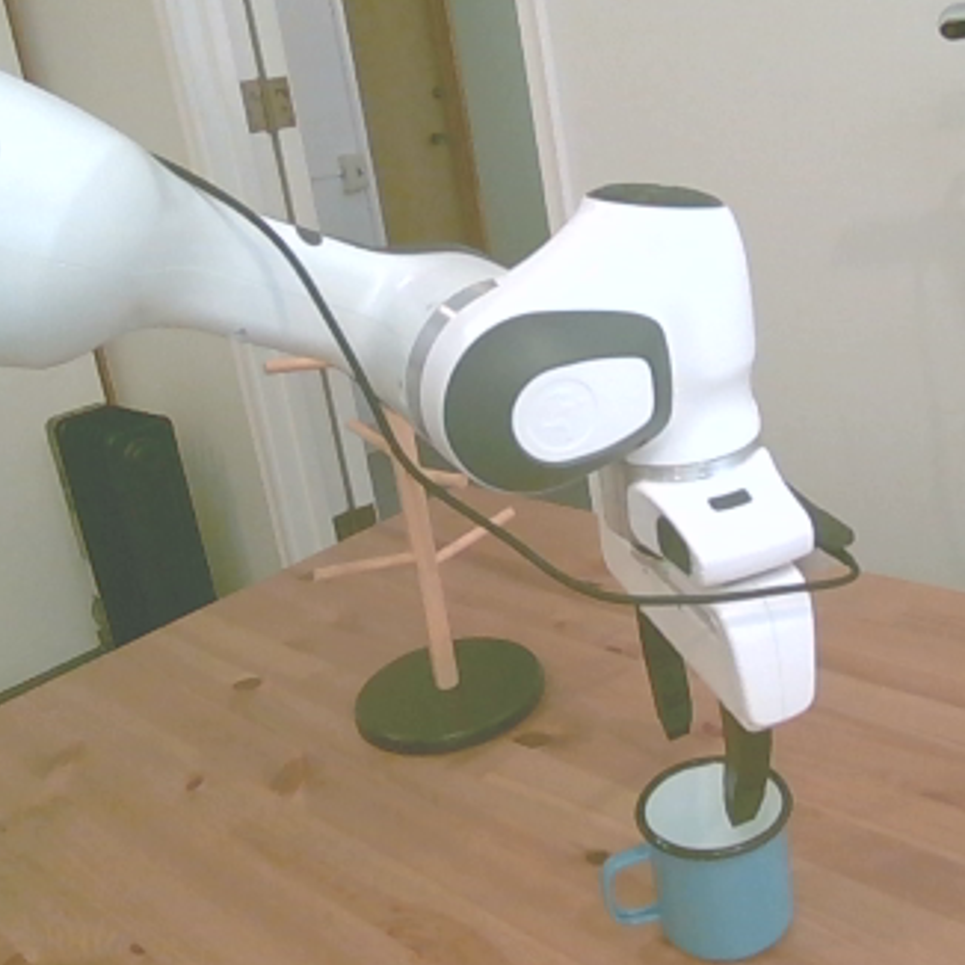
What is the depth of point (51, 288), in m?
0.408
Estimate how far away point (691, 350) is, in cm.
55.7
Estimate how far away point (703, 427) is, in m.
0.575
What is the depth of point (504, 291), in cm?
53.3
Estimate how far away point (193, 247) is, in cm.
51.8
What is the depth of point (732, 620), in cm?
54.8
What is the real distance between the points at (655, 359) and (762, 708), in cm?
17.5
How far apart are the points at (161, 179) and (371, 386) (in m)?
0.174
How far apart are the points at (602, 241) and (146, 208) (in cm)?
19.6
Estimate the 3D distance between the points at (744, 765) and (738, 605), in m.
0.123
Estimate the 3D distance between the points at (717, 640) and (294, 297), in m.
0.267
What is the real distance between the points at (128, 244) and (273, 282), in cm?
13.0
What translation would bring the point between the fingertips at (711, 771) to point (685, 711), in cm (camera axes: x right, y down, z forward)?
-1.4, -2.5, 3.2
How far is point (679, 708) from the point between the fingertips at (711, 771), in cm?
4.4
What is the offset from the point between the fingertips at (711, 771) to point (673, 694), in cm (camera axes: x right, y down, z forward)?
-2.2, -3.8, 2.4
